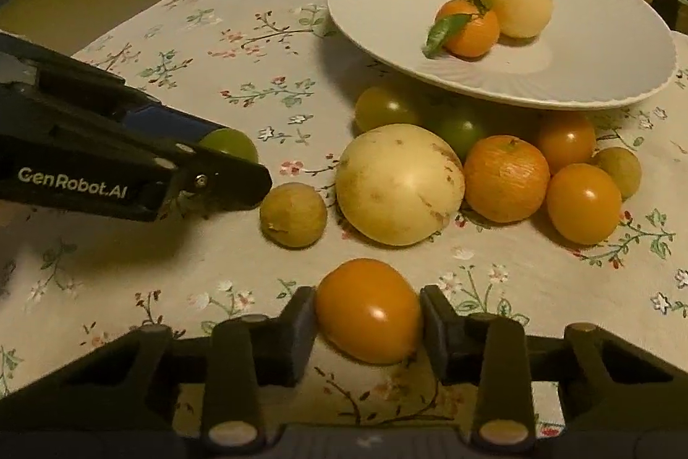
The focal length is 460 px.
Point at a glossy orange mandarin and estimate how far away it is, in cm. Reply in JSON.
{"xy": [369, 313], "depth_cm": 13.0}
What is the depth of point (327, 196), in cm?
20.6
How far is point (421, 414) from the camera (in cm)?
14.1
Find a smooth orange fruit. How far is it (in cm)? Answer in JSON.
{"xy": [506, 176], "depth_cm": 17.8}
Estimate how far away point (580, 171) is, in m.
0.176
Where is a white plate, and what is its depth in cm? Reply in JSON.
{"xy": [606, 51], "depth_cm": 24.8}
